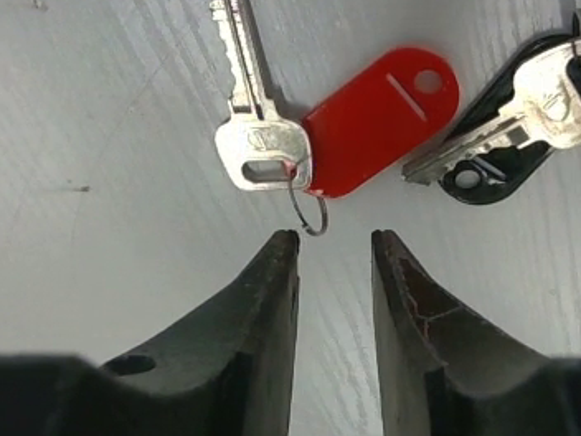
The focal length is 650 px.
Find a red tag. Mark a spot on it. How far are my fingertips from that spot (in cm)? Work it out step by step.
Where the fingertips would meet: at (335, 242), depth ≈ 14.9 cm
Red tag: at (393, 108), depth ≈ 15.0 cm
Ahead = object depth - fingertip depth = 15.0 - 14.9 = 0.1 cm
Right of the fingertips ≈ 1.3 cm
Down from the fingertips ≈ -3.1 cm
Straight-line distance = √(ahead² + right² + down²) = √(0.1² + 1.3² + (-3.1)²) = 3.4 cm
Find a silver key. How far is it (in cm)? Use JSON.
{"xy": [547, 109], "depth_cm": 14.4}
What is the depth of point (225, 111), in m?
0.158
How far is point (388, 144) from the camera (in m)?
0.154
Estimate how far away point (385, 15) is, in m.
0.142
